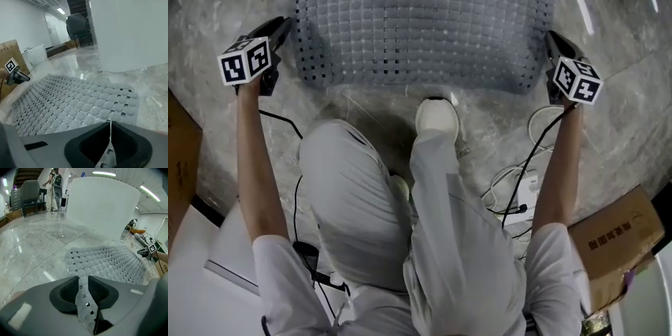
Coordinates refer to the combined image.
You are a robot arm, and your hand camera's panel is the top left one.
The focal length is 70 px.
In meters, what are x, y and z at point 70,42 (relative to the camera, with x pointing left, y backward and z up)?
(0.636, -2.752, 1.591)

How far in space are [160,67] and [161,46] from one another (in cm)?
11.1

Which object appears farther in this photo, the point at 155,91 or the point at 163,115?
the point at 155,91

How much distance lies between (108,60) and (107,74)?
65mm

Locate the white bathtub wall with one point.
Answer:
(138, 18)

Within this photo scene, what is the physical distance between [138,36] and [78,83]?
0.324 meters

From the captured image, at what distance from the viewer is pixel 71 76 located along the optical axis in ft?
1.318

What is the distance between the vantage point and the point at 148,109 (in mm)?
116

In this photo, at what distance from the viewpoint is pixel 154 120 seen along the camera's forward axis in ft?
0.300

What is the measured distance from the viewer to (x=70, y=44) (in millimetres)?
2774

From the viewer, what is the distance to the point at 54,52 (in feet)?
8.821

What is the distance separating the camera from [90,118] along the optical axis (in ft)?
0.546

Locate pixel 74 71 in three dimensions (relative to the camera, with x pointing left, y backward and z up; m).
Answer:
(0.062, -0.458, 0.075)

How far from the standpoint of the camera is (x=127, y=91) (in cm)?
18.5

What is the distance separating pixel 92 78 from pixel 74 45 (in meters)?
2.897

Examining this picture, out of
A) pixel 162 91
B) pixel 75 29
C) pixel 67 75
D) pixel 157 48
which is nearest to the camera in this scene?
pixel 162 91

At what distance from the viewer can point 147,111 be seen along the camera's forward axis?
115mm

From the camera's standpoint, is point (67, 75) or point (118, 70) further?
point (67, 75)

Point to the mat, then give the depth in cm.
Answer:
(72, 102), 23.4 cm
